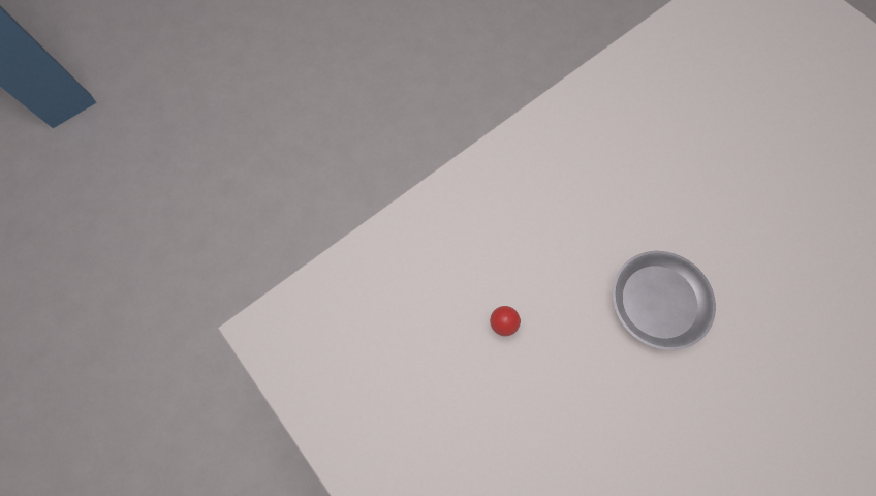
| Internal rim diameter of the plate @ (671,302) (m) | 0.14 |
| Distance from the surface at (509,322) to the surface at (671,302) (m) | 0.25 |
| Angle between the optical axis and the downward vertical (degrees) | 20 |
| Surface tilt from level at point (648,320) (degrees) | 0 |
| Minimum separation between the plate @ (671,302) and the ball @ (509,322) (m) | 0.14 |
